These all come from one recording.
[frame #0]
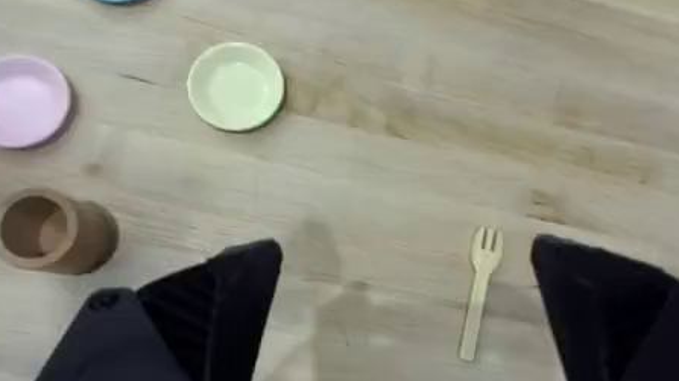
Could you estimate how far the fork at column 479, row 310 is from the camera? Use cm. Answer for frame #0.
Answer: 45.1 cm
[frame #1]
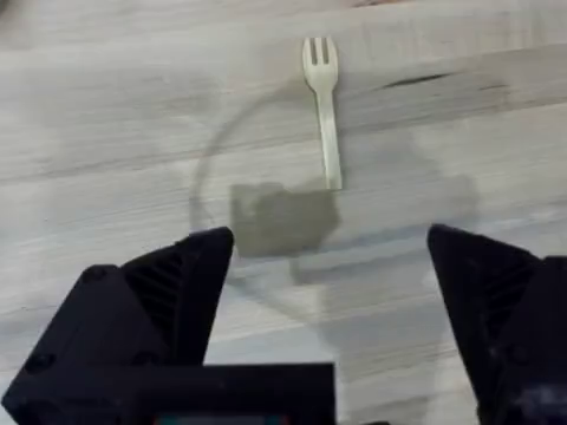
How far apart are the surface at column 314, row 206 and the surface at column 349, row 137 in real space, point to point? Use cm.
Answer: 5.9 cm
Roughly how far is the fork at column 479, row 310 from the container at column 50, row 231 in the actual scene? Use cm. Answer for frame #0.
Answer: 34.1 cm
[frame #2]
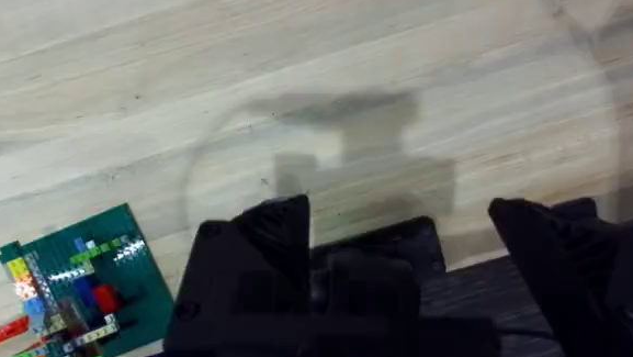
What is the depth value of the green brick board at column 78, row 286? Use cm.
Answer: 42.5 cm
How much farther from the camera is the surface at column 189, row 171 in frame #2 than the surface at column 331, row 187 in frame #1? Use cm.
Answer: 10.9 cm
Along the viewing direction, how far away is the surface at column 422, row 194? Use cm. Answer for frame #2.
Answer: 44.3 cm
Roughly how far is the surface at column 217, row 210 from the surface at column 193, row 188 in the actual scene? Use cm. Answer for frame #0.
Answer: 2.7 cm
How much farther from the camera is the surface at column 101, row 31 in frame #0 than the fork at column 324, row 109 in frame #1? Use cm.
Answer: 18.8 cm
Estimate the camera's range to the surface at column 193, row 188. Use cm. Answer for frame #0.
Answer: 47.6 cm
